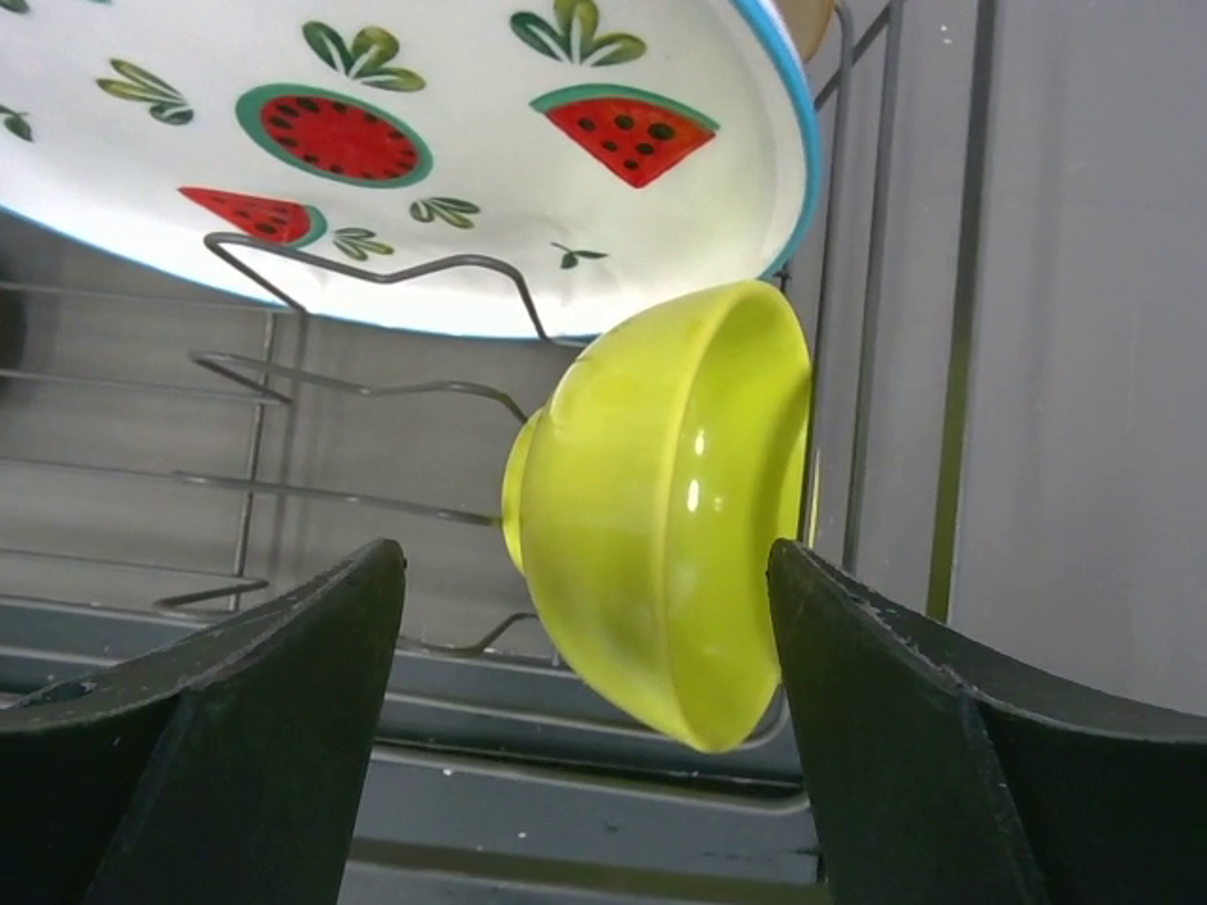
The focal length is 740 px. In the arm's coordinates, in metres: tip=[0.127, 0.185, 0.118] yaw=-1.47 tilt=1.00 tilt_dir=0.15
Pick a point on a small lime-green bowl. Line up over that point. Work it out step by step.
Small lime-green bowl: at (651, 485)
Going straight down, the gripper lands at: (586, 558)
Offset right in the picture ≈ 0.013 m
Offset up in the picture ≈ 0.015 m
Picture right, in the arm's axes = (cos(yaw), sin(yaw)) = (cos(-1.47), sin(-1.47)) = (0.101, -0.995)
Picture up, in the arm's axes = (-sin(yaw), cos(yaw)) = (0.995, 0.101)
Move = offset right × picture right + offset up × picture up = 0.013 × (0.101, -0.995) + 0.015 × (0.995, 0.101) = (0.016, -0.011) m
Target = tip + move = (0.127, 0.185) + (0.016, -0.011) = (0.143, 0.174) m
Distance to move = √(0.016² + (-0.011)²) = 0.019 m
Lined up to begin with (within 0.02 m)? 0.019 < 0.02, so yes
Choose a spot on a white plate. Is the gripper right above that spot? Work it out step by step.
White plate: at (455, 123)
Going straight down, the gripper lands at: (586, 558)
Offset right in the picture ≈ -0.027 m
Offset up in the picture ≈ 0.089 m
Picture right, in the arm's axes = (cos(yaw), sin(yaw)) = (cos(-1.47), sin(-1.47)) = (0.101, -0.995)
Picture up, in the arm's axes = (-sin(yaw), cos(yaw)) = (0.995, 0.101)
Move = offset right × picture right + offset up × picture up = -0.027 × (0.101, -0.995) + 0.089 × (0.995, 0.101) = (0.086, 0.036) m
Target = tip + move = (0.127, 0.185) + (0.086, 0.036) = (0.213, 0.221) m
Distance to move = √(0.086² + 0.036²) = 0.093 m
Lined up (within 0.02 m)? 0.093 ≥ 0.02, so no
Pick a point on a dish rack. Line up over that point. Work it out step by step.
Dish rack: at (483, 702)
Going straight down, the gripper lands at: (586, 558)
Offset right in the picture ≈ -0.043 m
Offset up in the picture ≈ -0.051 m
Picture right, in the arm's axes = (cos(yaw), sin(yaw)) = (cos(-1.47), sin(-1.47)) = (0.101, -0.995)
Picture up, in the arm's axes = (-sin(yaw), cos(yaw)) = (0.995, 0.101)
Move = offset right × picture right + offset up × picture up = -0.043 × (0.101, -0.995) + (-0.051) × (0.995, 0.101) = (-0.055, 0.038) m
Target = tip + move = (0.127, 0.185) + (-0.055, 0.038) = (0.072, 0.223) m
Distance to move = √((-0.055)² + 0.038²) = 0.067 m
Lined up to begin with (within 0.02 m)? 0.067 ≥ 0.02, so no
